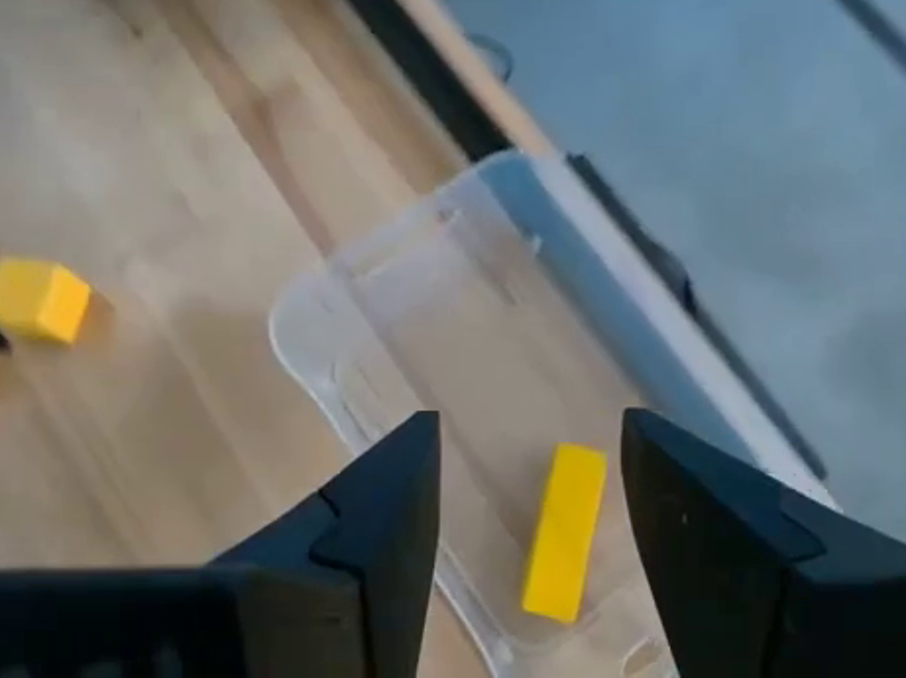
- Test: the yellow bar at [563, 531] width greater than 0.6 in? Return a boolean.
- True
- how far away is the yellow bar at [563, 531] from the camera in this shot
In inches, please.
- 11 in
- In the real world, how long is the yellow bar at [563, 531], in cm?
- 8 cm
